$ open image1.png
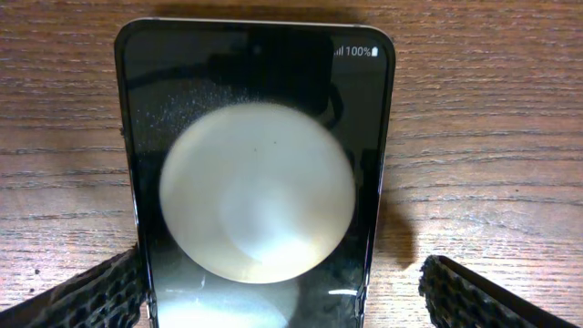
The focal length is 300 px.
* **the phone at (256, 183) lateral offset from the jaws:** 0.9 centimetres left.
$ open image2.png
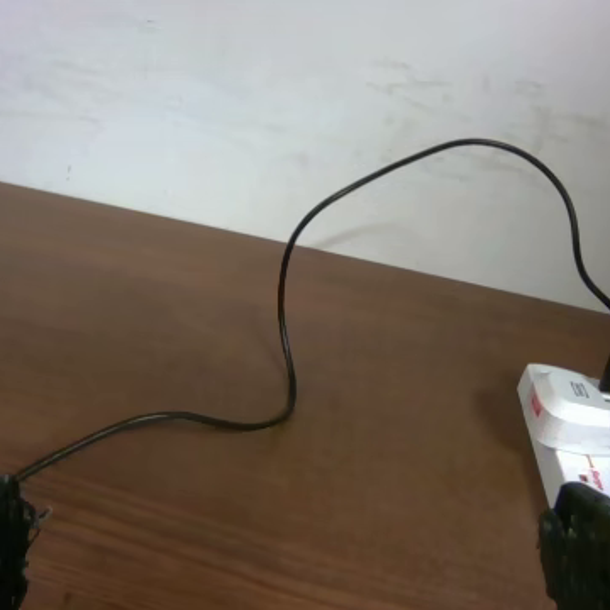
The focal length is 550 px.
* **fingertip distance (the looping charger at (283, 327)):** 38.0 centimetres.
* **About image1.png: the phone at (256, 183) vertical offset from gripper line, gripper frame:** 3.1 centimetres up.
